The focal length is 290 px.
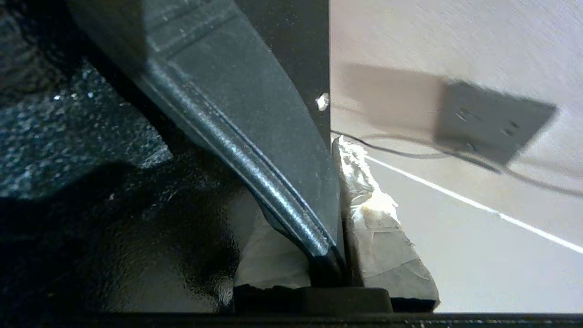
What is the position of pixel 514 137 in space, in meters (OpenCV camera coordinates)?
(0.239, -0.030, 0.312)

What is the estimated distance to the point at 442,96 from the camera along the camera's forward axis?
12.22 inches

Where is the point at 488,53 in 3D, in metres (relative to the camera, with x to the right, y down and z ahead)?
(0.155, -0.089, 0.230)

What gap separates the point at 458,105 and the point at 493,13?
12.6 cm

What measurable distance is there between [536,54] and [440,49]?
0.219 feet

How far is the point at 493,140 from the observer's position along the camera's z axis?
0.339 meters

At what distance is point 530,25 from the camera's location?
19.2cm

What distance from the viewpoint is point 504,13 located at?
193 mm

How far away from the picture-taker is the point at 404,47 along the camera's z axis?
271 mm

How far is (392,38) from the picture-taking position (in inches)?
10.57

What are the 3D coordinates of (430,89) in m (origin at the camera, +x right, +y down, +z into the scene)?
(0.146, -0.081, 0.310)

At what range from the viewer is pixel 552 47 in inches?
7.82

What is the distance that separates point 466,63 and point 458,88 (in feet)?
0.128

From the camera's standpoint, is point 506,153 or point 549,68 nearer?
point 549,68

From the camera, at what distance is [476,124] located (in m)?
0.325

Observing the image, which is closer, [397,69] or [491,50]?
[491,50]

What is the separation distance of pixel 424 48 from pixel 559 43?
0.303ft

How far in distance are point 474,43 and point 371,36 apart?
9.0 cm

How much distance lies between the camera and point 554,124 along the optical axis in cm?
26.4

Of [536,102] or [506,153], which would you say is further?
[506,153]

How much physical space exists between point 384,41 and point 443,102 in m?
0.101
